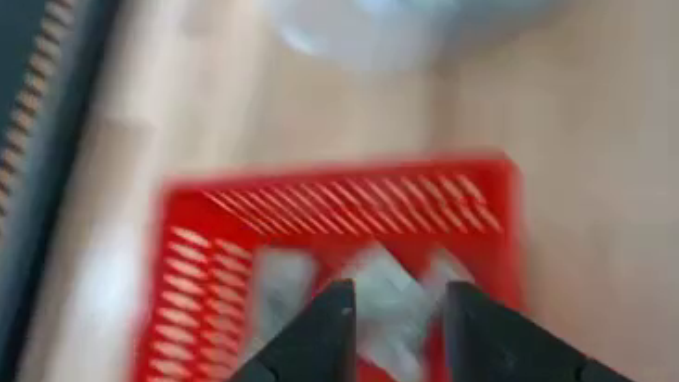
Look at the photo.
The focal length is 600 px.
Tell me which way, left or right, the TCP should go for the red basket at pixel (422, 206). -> right
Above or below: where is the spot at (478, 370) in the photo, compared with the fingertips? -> below
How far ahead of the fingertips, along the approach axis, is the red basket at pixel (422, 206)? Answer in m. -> 0.120
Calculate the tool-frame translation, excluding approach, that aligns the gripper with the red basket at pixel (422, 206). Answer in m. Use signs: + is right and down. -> [0.018, 0.024]
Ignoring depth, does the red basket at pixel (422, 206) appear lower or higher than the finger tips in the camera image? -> higher
